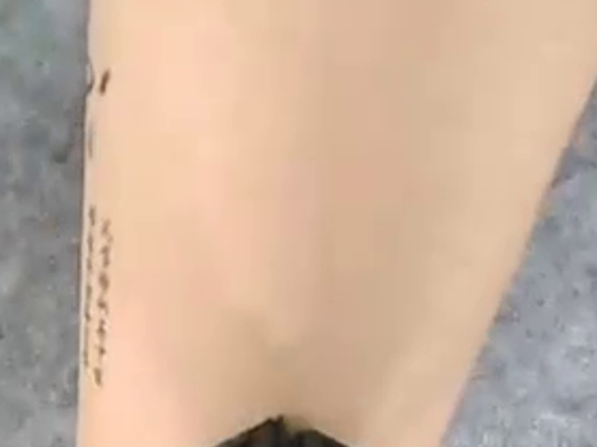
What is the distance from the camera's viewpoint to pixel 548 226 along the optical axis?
0.17 meters

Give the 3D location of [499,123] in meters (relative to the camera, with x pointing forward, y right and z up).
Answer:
(0.131, 0.027, 0.013)

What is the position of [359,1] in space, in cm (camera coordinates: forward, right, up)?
(11.5, 0.7, 2.6)

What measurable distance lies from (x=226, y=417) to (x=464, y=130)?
0.173ft

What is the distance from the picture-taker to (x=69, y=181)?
167mm

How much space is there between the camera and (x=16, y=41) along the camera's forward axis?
0.16 m

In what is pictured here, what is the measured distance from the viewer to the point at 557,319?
0.585 ft

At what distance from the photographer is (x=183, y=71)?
0.403 feet

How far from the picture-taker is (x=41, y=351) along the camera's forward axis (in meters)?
0.17

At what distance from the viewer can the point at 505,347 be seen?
178 mm

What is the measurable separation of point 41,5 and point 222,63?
55 mm

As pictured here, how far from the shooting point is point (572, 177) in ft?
0.57

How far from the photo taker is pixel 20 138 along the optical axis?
0.16 metres

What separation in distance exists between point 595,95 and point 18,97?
99 mm

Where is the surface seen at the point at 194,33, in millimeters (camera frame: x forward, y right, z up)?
(121, -13, 23)
